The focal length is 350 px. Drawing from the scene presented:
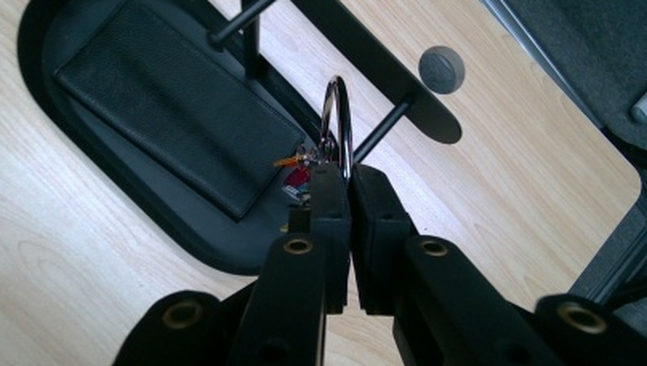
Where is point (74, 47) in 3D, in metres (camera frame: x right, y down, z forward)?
(-0.212, -0.116, 0.289)

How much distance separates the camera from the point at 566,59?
1.155 meters

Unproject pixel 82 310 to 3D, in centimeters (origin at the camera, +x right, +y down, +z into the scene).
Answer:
(-19.8, 10.5, 28.0)

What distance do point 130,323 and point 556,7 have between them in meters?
1.451

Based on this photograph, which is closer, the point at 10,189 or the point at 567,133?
the point at 10,189

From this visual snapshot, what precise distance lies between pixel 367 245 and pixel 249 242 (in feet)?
0.785

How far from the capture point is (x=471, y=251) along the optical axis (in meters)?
0.347

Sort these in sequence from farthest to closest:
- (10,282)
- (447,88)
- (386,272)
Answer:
(447,88), (10,282), (386,272)

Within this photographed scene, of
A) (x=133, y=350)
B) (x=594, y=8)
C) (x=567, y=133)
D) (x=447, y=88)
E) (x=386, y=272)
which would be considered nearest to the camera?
(x=133, y=350)

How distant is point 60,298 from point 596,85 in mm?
1500

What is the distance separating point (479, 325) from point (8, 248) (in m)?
0.355

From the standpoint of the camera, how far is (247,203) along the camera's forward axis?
0.288 m

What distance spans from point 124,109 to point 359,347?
0.951ft

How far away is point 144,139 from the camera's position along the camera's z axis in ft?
0.912

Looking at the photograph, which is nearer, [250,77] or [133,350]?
[133,350]

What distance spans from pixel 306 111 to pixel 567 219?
11.73 inches

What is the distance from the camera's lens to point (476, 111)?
0.357m

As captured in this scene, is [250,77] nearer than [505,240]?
Yes

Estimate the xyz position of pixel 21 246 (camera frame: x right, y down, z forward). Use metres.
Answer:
(-0.244, 0.052, 0.275)

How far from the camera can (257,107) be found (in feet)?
0.980

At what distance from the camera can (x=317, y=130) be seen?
309 millimetres

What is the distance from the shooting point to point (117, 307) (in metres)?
0.285

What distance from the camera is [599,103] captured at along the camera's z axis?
1.174 m
